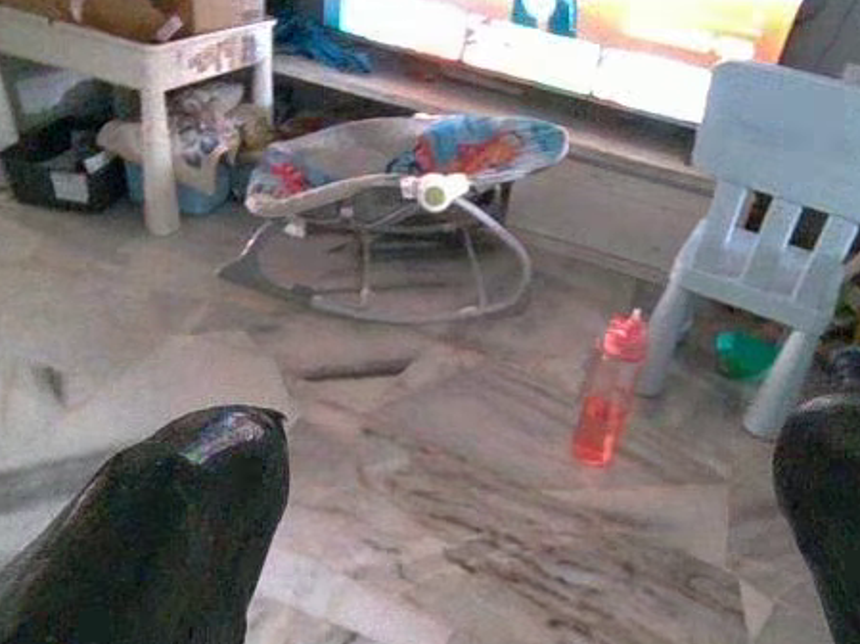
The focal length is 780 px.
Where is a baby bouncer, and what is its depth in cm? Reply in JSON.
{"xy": [407, 186], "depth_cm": 144.7}
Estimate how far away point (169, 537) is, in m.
0.070
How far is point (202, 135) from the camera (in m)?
1.721
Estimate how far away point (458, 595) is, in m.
1.047
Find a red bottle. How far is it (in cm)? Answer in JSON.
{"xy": [606, 405], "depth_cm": 126.3}
